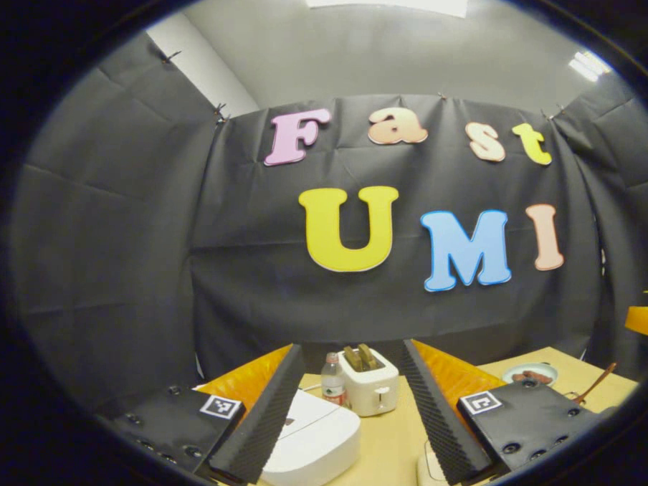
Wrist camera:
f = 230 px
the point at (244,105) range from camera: 215.4 centimeters
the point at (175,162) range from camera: 82.2 centimeters
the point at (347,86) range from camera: 197.7 centimeters
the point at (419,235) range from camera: 77.7 centimeters
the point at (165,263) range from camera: 77.2 centimeters
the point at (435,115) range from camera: 84.0 centimeters
